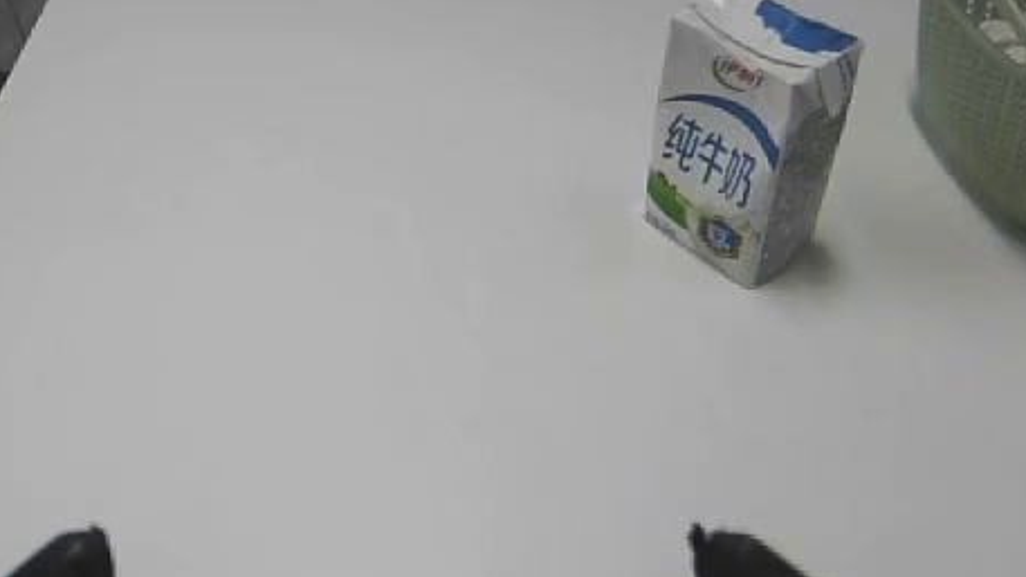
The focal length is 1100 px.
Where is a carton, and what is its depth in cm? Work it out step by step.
Pixel: (755, 97)
Opposite edges: (704, 257), (778, 3)
Size in pixels = √((778 − 704)² + (257 − 3)²) = 265 px
Actual size ≈ 10.6 cm
Depth = focal length × actual size ÷ size in pixels = 1100 × 10.6 ÷ 265 = 44.0 cm
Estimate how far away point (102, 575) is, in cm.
11.3
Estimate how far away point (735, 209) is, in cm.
43.5
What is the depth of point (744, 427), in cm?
40.7
